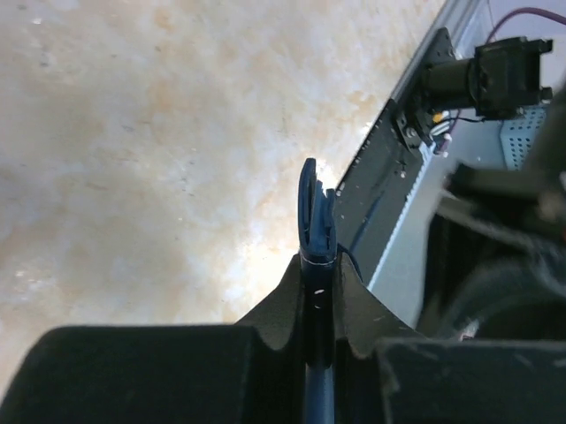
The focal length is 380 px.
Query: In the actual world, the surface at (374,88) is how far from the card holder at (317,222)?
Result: roughly 340mm
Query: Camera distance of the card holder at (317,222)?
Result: roughly 126mm
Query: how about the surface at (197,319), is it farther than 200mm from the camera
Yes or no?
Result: yes
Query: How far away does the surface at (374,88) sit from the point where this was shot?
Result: roughly 421mm
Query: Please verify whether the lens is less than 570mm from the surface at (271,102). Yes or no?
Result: yes
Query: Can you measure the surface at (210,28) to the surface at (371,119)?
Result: roughly 216mm
